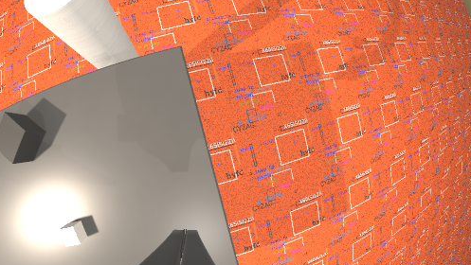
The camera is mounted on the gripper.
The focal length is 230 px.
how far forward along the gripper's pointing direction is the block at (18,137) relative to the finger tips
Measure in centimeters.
Looks like 2.6cm.

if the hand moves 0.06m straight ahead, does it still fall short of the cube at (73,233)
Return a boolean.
False

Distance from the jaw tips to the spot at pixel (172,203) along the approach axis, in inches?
Roughly 2.7in ahead of the tips.

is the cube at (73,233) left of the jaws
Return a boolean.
True

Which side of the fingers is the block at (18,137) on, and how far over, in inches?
About 6.1in left.

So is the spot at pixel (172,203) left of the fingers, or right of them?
Left, as far as I can tell.

